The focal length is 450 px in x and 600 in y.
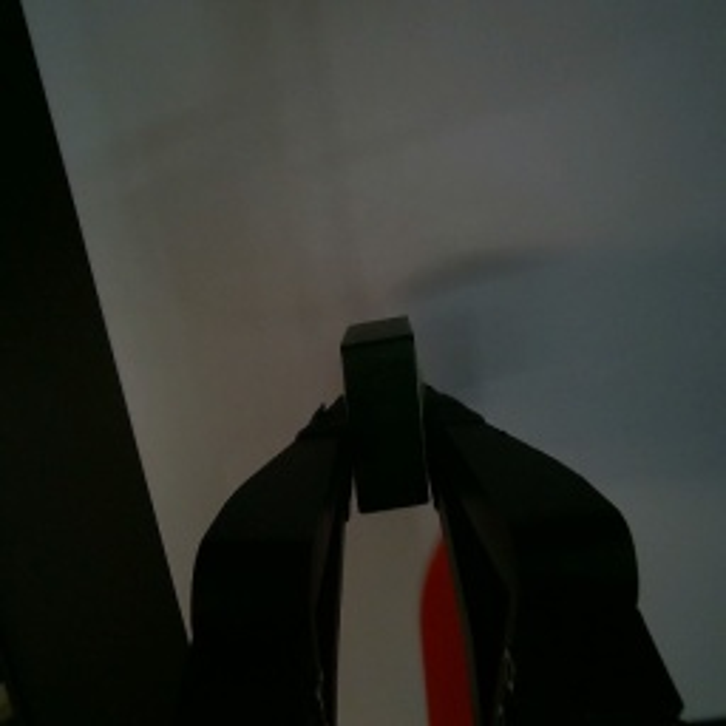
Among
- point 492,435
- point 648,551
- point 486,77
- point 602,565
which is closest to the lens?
point 602,565

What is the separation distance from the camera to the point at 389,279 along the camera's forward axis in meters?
0.165

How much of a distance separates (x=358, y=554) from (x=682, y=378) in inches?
5.27

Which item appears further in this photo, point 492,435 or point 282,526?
point 492,435

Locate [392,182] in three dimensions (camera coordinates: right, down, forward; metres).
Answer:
(0.010, -0.049, 0.159)

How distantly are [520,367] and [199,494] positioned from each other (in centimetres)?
13.7

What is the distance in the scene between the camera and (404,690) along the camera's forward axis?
19.5 cm

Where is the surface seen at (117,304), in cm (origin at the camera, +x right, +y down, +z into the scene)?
(-10.0, -1.8, 17.7)

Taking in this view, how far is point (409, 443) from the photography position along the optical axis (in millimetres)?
113

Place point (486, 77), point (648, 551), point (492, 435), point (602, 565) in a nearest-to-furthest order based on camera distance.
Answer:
1. point (602, 565)
2. point (492, 435)
3. point (486, 77)
4. point (648, 551)

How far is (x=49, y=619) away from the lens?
0.208 m

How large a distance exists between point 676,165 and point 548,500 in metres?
0.122

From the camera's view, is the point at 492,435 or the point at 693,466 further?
the point at 693,466

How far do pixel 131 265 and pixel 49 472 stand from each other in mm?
83

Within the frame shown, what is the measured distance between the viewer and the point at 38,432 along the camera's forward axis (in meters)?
0.191

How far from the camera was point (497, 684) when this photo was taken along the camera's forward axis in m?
0.097

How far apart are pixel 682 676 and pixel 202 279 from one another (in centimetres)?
22.9

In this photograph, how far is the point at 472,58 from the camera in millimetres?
150

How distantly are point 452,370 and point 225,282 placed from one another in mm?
91

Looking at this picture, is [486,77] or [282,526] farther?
[486,77]

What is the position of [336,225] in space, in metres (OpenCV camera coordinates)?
(-0.011, -0.038, 0.163)

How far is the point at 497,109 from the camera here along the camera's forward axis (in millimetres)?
152

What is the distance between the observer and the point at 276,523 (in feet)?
0.259
